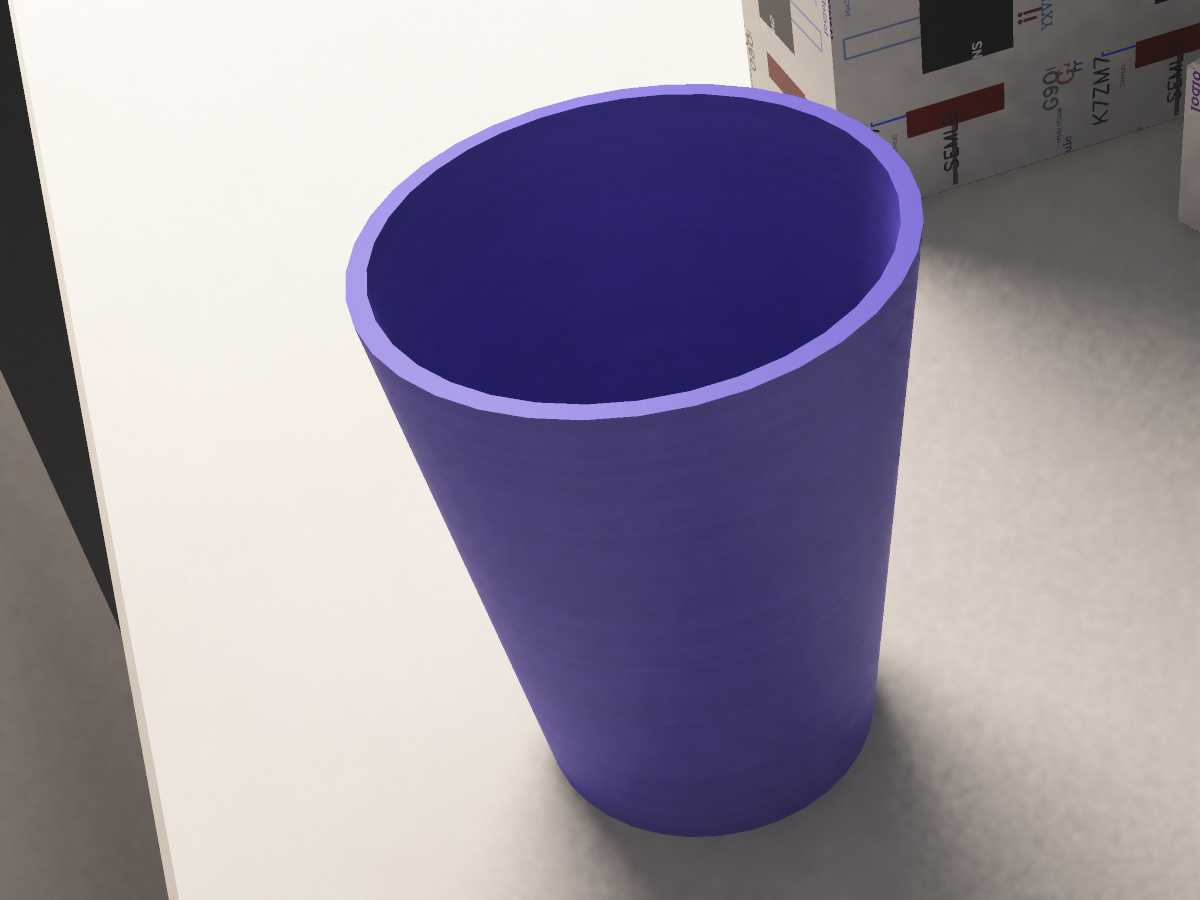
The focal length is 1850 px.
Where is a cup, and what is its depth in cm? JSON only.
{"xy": [683, 513], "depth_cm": 23.8}
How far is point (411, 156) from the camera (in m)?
0.473
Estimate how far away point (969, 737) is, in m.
0.303
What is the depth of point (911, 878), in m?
0.284
